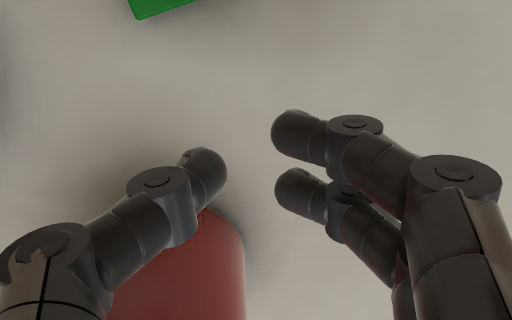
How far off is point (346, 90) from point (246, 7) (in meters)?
0.076

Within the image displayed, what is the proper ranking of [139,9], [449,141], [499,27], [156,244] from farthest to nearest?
1. [449,141]
2. [499,27]
3. [139,9]
4. [156,244]

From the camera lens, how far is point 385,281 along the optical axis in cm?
9.4

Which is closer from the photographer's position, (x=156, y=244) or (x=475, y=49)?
(x=156, y=244)

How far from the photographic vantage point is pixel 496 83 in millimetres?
216

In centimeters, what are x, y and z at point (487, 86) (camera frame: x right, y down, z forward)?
(14.1, -4.5, 21.6)

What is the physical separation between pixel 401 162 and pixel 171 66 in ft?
0.511

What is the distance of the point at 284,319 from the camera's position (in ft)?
1.013

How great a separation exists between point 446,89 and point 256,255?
17.4 cm

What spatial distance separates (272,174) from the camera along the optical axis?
0.240 m

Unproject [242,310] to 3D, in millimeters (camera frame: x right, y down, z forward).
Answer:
(-8, 86, 202)

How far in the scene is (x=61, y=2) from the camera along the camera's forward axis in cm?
18.6

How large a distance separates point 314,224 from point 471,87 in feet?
0.442

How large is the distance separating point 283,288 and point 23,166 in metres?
0.210

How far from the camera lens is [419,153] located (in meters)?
0.236

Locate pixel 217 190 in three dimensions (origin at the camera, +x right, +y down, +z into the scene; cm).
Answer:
(-1.3, 1.0, 12.0)

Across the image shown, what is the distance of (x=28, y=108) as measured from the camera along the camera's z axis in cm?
21.2

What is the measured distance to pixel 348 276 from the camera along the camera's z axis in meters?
0.287

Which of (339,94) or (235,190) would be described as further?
(235,190)

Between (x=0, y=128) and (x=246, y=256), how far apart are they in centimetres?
18.5

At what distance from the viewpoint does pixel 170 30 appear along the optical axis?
19.4 cm

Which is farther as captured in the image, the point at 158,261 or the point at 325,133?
the point at 158,261

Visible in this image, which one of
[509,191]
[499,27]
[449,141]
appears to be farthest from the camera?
[509,191]
